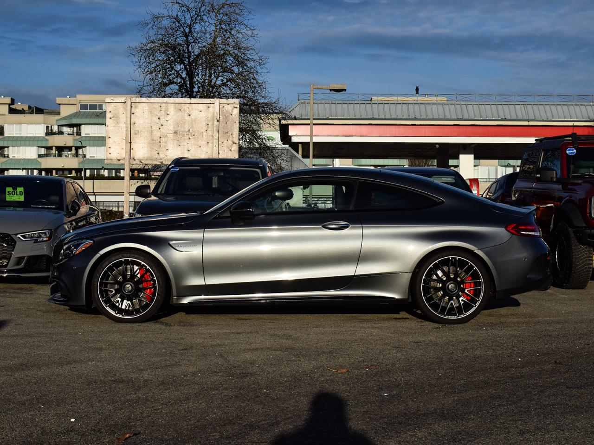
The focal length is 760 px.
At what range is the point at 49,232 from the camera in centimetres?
1034

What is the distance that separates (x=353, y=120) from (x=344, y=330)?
36735 mm

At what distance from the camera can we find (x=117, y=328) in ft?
23.0

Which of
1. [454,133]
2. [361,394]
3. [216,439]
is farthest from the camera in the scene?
[454,133]

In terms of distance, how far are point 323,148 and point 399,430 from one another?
4548 cm

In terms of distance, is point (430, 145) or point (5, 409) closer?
point (5, 409)

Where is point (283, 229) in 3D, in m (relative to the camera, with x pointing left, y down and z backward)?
(0.13, 0.07, -7.16)

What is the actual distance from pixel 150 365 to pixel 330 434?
193 cm

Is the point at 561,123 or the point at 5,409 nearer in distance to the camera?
the point at 5,409

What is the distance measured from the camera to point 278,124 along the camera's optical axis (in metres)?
40.7

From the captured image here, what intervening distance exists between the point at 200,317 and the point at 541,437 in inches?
169

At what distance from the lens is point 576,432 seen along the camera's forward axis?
406cm

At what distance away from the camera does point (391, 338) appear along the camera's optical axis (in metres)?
6.55

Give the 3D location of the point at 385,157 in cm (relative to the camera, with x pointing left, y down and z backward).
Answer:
(-696, -511, -5916)

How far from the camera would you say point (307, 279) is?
7121mm

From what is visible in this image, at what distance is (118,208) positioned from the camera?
6562cm

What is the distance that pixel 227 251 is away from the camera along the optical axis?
714cm

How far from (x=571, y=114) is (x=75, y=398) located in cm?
4462

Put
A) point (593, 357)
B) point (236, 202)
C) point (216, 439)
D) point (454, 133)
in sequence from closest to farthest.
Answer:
point (216, 439) → point (593, 357) → point (236, 202) → point (454, 133)

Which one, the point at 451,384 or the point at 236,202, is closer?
the point at 451,384

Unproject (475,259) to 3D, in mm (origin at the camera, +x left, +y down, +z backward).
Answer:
(-1699, 356, -7188)

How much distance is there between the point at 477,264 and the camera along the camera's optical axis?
7.18 metres

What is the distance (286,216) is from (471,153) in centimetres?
4051
